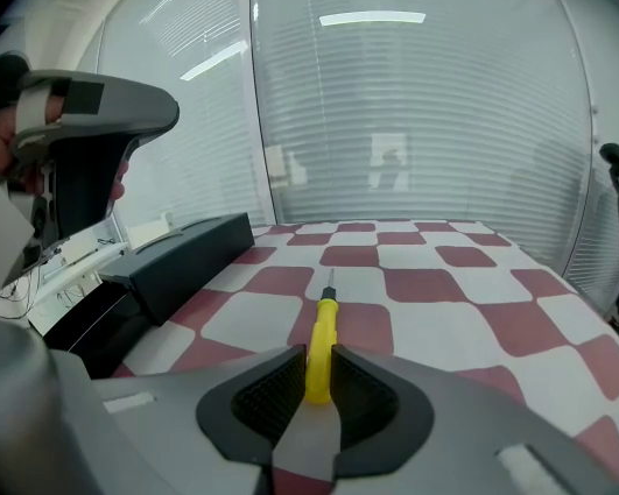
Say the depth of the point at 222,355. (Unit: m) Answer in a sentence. I'd estimate 0.120 metres.
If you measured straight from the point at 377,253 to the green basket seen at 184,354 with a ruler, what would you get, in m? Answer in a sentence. This photo doesn't show any green basket.
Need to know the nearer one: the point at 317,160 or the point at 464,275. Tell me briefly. Going with the point at 464,275.
